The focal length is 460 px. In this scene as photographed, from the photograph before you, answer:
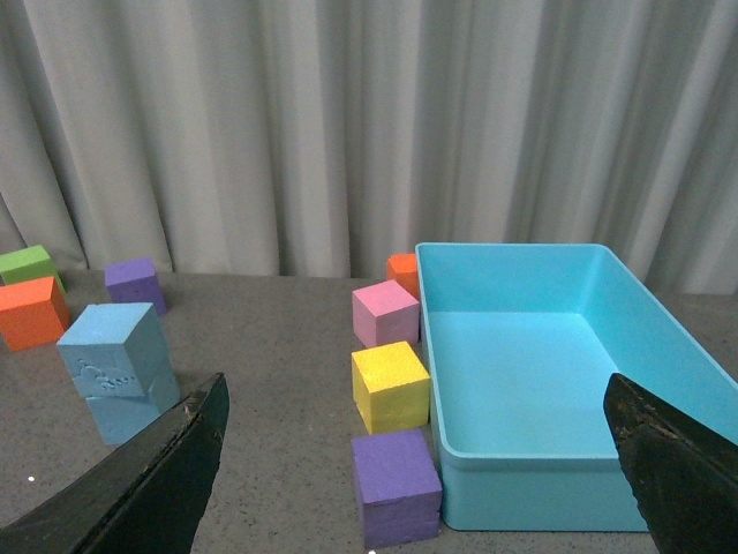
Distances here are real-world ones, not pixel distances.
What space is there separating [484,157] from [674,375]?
14.24 inches

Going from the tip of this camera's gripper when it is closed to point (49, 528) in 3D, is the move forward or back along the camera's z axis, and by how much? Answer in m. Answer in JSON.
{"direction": "back", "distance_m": 0.041}

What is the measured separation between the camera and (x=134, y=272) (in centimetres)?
59.5

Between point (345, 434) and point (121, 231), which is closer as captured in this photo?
point (345, 434)

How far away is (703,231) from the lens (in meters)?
0.667

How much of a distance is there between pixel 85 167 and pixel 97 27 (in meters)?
0.180

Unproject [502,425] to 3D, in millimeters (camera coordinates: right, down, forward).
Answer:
(130, 140, 449)

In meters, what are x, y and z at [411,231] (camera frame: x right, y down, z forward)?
(0.061, -0.076, 0.687)

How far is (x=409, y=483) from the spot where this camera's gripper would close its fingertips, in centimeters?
26.3

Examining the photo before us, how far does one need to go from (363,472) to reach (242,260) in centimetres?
45.6

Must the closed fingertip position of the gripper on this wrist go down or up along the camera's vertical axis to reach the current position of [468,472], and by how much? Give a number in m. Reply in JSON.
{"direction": "down", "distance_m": 0.108}

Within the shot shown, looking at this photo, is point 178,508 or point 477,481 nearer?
point 178,508

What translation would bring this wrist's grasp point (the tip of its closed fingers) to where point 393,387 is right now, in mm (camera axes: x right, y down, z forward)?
(13, 71, 312)

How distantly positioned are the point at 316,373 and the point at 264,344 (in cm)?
8.8

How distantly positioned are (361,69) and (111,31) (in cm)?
31.3

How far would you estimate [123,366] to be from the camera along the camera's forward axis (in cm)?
38.3

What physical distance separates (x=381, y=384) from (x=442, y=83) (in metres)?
0.424

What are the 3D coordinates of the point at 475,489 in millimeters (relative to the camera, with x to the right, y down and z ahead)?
(75, 148, 325)

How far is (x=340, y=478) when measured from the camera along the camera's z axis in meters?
0.402

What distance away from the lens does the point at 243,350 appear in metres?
0.557

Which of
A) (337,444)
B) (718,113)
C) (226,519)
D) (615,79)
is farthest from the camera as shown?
(718,113)

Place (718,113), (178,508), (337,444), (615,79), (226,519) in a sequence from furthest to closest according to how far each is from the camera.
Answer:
1. (718,113)
2. (615,79)
3. (337,444)
4. (226,519)
5. (178,508)

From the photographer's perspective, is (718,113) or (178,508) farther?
(718,113)

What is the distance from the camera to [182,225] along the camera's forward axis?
0.705 metres

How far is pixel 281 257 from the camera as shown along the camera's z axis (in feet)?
2.456

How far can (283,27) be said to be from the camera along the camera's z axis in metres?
0.566

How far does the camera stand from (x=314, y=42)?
55.4 cm
